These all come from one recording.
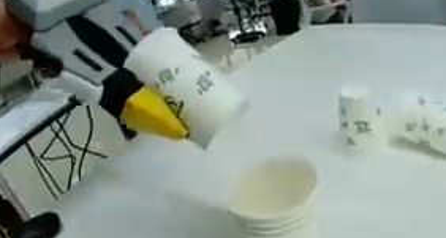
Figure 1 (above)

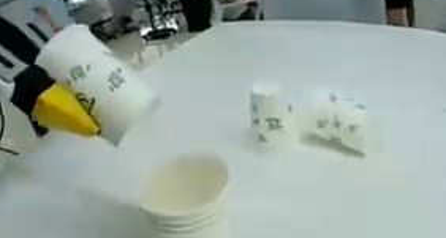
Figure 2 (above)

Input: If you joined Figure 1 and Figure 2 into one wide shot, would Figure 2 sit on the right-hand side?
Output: yes
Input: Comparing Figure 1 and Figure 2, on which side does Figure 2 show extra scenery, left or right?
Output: right
